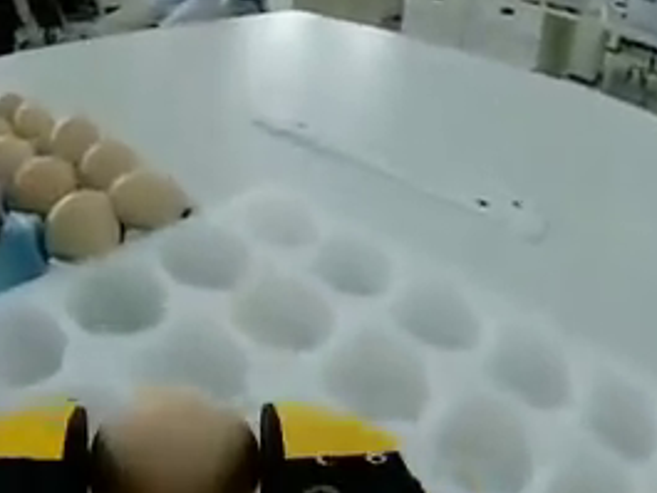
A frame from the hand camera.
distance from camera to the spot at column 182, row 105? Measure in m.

0.529

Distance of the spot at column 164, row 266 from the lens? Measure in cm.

24.7

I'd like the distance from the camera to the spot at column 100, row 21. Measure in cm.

206.1

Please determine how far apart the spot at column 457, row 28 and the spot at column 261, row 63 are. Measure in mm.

2135

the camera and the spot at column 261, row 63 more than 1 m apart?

no

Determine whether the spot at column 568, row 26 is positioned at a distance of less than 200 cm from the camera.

no

